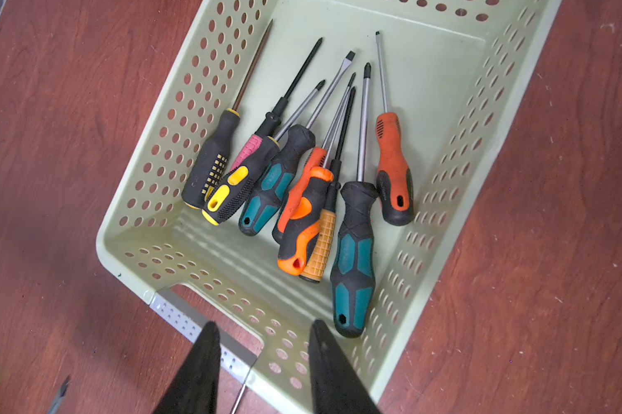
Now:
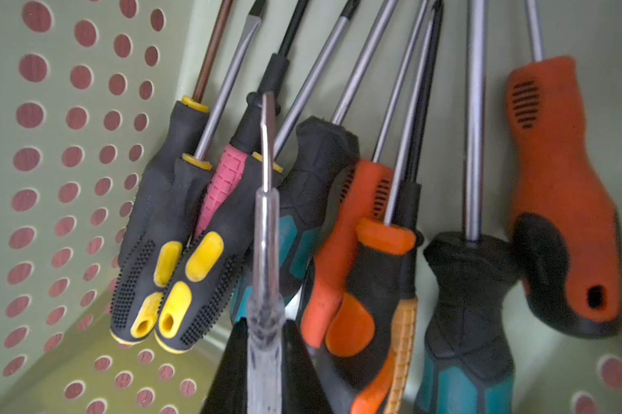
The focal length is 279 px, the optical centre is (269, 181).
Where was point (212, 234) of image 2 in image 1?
[243, 166]
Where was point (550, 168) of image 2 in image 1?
[387, 152]
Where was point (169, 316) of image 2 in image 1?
[215, 200]
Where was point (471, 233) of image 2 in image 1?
[359, 178]
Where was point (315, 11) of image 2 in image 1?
[302, 83]
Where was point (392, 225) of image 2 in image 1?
[326, 172]
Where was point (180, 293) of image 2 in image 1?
[223, 190]
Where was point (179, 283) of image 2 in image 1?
[223, 185]
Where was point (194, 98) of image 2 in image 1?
[237, 112]
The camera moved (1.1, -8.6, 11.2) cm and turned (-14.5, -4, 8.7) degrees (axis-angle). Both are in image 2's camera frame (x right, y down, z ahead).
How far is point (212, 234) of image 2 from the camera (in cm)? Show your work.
Match in image 1: (243, 166)
Lens distortion: small
With the camera's turn undone = (243, 166) rotated by (14.5, 4, -8.7) degrees = (254, 96)
Shift in y = 96 - 234 = -138 px
Pixels from centre = 96 - 181 = -85 px
Depth = (focal length × move down - pixels from centre × move ahead) / shift = (279 × (-8.6) - (-85) × 11.2) / (-138) = (-2399.4 - (-952)) / (-138) = -1447.4 / (-138) = 10.5 cm
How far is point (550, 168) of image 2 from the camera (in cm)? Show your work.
Match in image 1: (387, 152)
Lens distortion: small
With the camera's turn undone = (387, 152) rotated by (14.5, 4, -8.7) degrees = (408, 53)
Shift in x = 408 - 550 = -142 px
Pixels from centre = 408 - 269 = 139 px
Depth = (focal length × move right - pixels from centre × move ahead) / shift = (279 × 1.1 - 139 × 11.2) / (-142) = (306.9 - 1556.8) / (-142) = -1249.9 / (-142) = 8.8 cm
